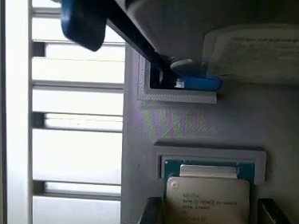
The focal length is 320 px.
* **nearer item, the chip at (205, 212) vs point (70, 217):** The chip at (205, 212)
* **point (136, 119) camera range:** 166 millimeters
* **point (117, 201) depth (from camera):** 179 millimeters
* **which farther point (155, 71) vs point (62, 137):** Point (62, 137)
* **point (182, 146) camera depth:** 155 millimeters
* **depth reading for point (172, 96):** 124 millimeters
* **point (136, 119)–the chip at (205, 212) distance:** 59 millimeters
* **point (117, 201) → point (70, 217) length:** 29 millimeters
